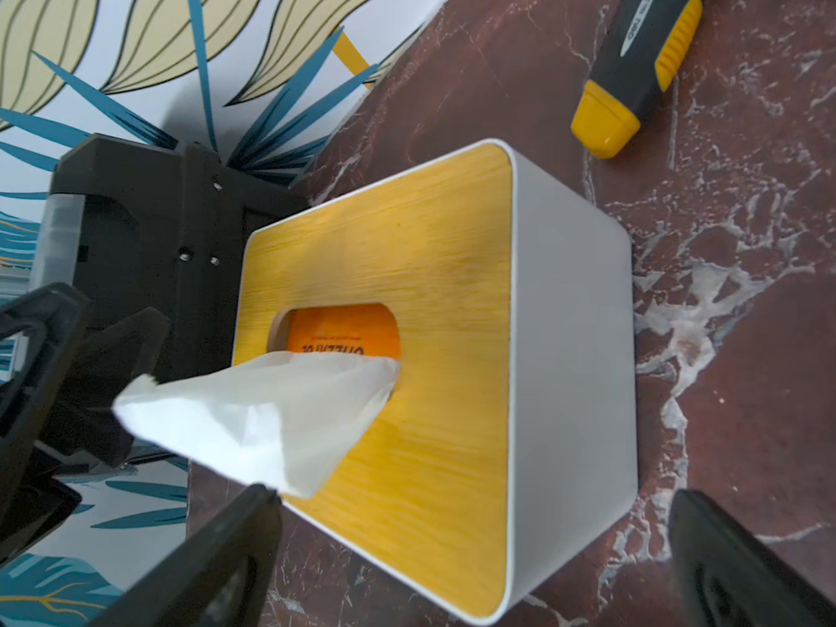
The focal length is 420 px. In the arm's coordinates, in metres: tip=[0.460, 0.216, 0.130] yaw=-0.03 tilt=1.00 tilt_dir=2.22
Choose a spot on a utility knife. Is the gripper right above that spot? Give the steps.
Utility knife: pixel (650, 27)
Going straight down, the gripper lands at: (530, 495)
Gap right in the picture ≈ 0.024 m
Gap up in the picture ≈ 0.165 m
Picture right, in the arm's axes = (cos(yaw), sin(yaw)) = (cos(-0.03), sin(-0.03)) = (1.000, -0.030)
Picture up, in the arm's axes = (-sin(yaw), cos(yaw)) = (0.030, 1.000)
Move = gap right × picture right + gap up × picture up = 0.024 × (1.000, -0.030) + 0.165 × (0.030, 1.000) = (0.029, 0.164) m
Target = tip + move = (0.460, 0.216) + (0.029, 0.164) = (0.489, 0.380) m
Distance to move = √(0.029² + 0.164²) = 0.167 m
Lined up (within 0.02 m)? 0.167 ≥ 0.02, so no
